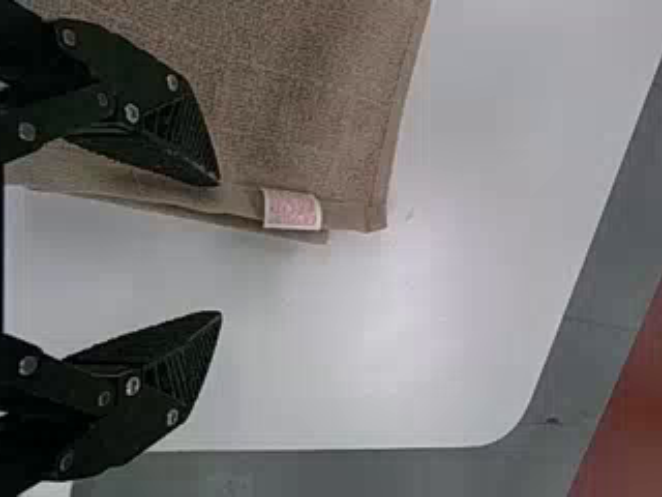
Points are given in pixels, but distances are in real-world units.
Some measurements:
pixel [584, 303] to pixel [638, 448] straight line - 0.97 m
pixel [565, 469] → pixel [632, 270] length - 0.86 m
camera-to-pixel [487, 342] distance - 0.31 m
